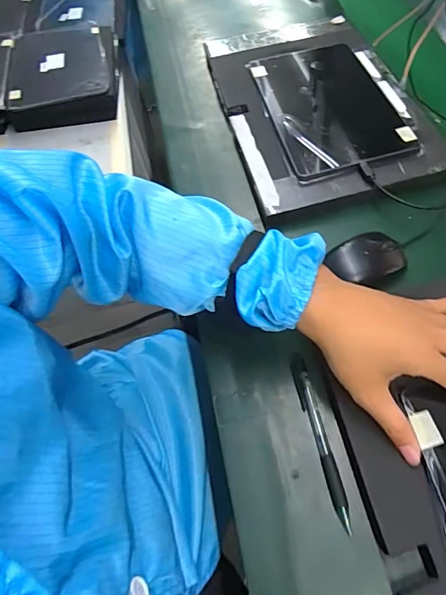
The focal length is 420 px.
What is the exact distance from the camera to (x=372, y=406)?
0.35 m

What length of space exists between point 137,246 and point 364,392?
0.21m

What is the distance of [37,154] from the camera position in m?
0.32

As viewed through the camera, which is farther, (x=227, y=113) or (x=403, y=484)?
(x=227, y=113)

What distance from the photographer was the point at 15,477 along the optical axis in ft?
1.07

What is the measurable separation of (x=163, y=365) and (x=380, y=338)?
351mm

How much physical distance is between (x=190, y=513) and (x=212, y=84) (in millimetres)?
560

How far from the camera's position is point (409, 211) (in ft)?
1.55

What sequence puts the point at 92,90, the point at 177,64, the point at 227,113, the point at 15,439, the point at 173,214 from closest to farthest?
the point at 15,439
the point at 173,214
the point at 227,113
the point at 177,64
the point at 92,90

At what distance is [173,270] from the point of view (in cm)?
35.3

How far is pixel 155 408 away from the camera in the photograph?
0.58 meters

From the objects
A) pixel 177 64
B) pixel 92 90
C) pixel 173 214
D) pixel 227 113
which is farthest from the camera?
pixel 92 90

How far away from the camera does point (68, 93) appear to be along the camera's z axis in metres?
0.72

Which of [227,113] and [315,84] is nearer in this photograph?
[227,113]

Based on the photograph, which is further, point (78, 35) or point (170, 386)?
point (78, 35)

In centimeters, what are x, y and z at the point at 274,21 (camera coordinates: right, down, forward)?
(9.2, -51.1, 66.7)

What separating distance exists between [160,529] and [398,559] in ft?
0.68

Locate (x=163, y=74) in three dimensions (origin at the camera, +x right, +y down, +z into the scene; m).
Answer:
(-0.098, -0.368, 0.636)

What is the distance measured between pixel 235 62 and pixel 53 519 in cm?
57.9

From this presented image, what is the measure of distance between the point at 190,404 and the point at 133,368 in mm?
87

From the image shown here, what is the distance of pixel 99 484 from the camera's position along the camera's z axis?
16.01 inches

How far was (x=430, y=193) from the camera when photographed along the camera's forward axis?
1.605ft

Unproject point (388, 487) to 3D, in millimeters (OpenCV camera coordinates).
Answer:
(134, 140, 364)
